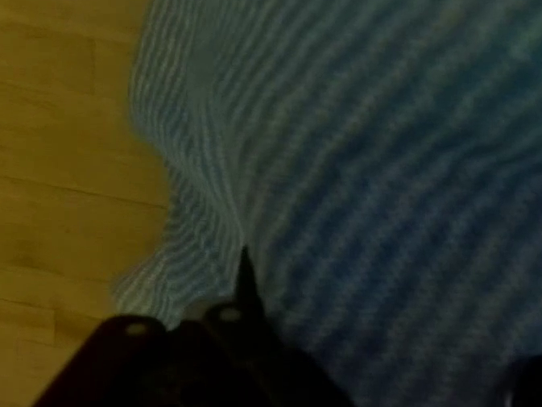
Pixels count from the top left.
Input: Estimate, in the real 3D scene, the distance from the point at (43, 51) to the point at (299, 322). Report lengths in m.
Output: 0.18 m.
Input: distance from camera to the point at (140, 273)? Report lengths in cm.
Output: 27 cm.
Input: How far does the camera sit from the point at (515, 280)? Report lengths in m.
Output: 0.11 m.
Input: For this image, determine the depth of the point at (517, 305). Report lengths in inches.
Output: 4 in.
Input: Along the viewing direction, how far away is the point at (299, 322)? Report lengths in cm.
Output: 12 cm.
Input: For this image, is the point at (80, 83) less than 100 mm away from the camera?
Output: No.
